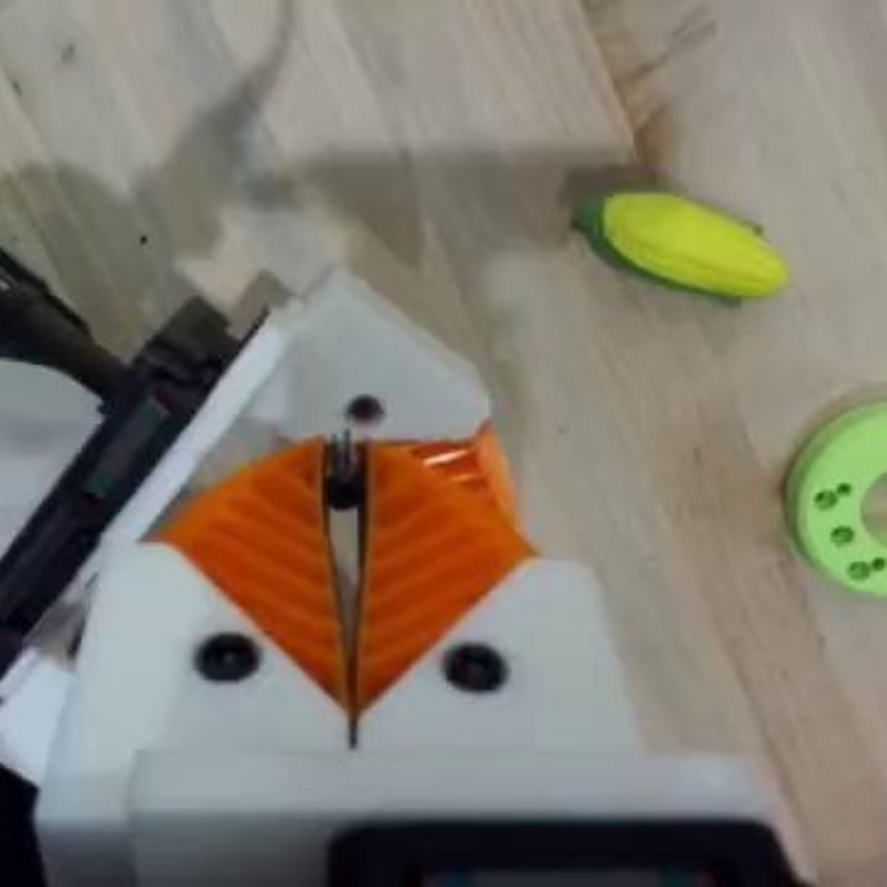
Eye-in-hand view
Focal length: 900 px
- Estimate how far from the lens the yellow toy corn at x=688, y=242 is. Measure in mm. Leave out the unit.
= 362
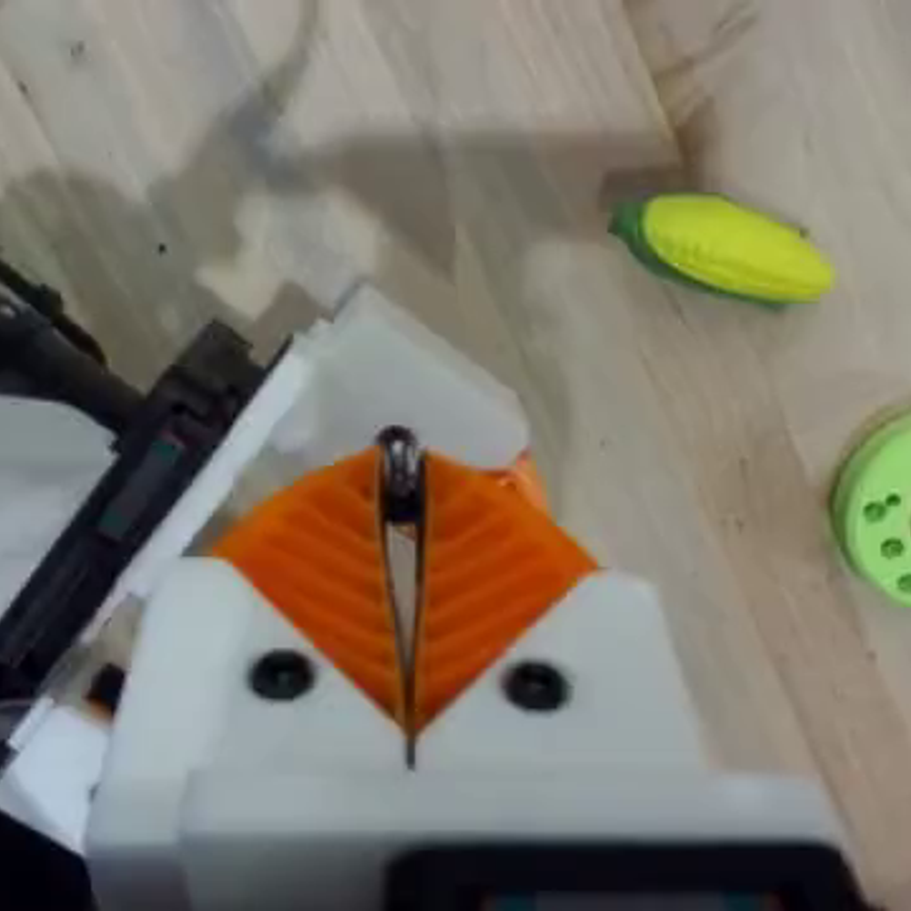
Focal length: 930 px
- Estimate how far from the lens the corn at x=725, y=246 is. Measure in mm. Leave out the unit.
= 357
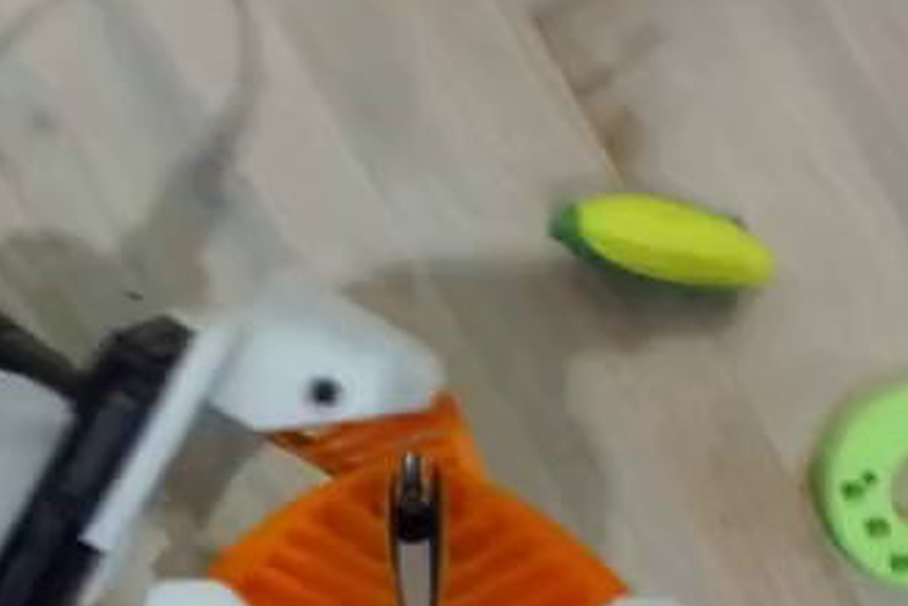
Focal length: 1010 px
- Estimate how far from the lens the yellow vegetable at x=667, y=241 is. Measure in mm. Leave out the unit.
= 407
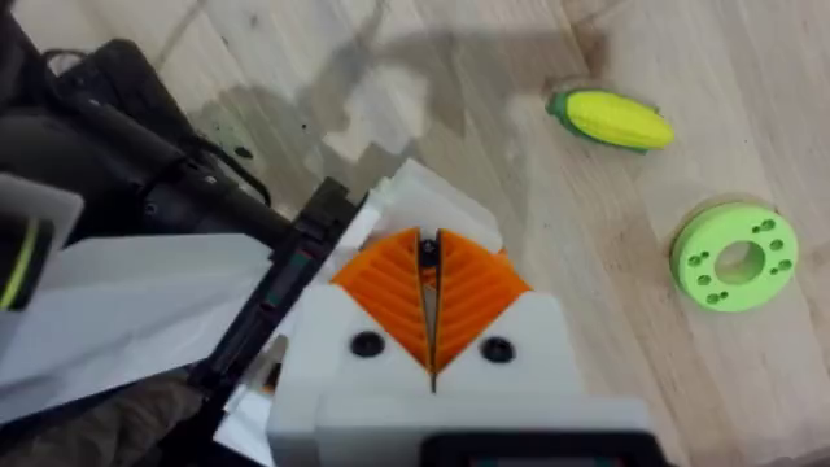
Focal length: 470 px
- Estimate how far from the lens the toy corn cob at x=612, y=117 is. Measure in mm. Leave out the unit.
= 330
